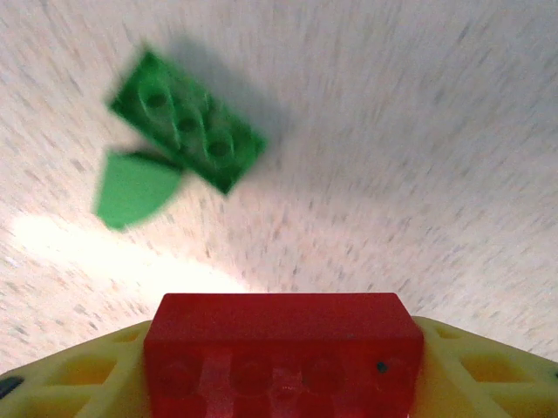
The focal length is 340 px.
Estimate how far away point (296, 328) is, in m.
0.076
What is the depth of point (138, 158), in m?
0.141
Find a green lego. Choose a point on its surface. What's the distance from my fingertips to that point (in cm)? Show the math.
Where the fingertips would meet: at (285, 339), depth ≈ 9.3 cm
Green lego: at (204, 138), depth ≈ 14.8 cm
Ahead = object depth − fingertip depth = 14.8 − 9.3 = 5.5 cm
Right of the fingertips ≈ -3.4 cm
Down from the fingertips ≈ -6.7 cm
Total distance = √(ahead² + right² + down²) = √(5.5² + (-3.4)² + (-6.7)²) = 9.3 cm
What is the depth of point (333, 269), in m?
0.187
